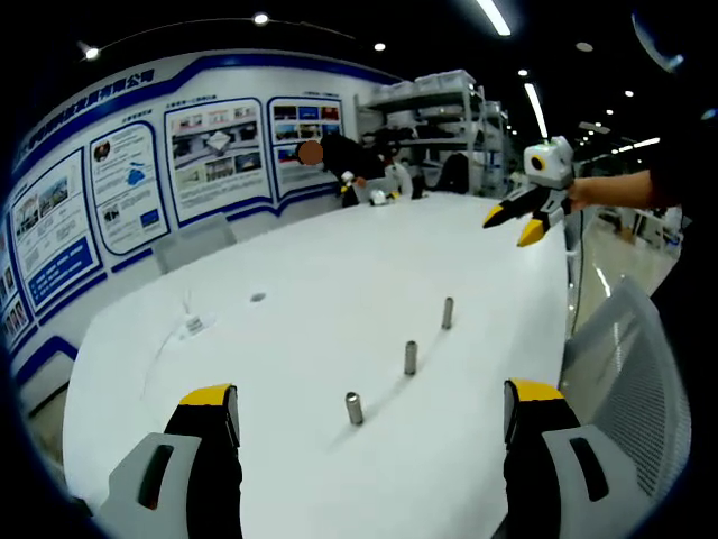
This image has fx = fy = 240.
(1) From the camera's viewpoint, is point x=360, y=368 closer in than point x=290, y=85?
Solution: Yes.
(2) I'm checking: point x=438, y=313 further than 40 inches from the camera?
Solution: No.
(3) Compare point x=413, y=389 with point x=488, y=277: which one is closer to the camera?
Solution: point x=413, y=389
(4) What is the depth value of point x=541, y=370? I need it in inches. Round it. Digits only.
Solution: 10
(5) Does point x=497, y=405 sit beyond the 22 inches mark from the camera?
Solution: No.
(6) I want to know how far point x=438, y=313 is from point x=497, y=405. I need it in inches. Round it. Digits only.
Solution: 8
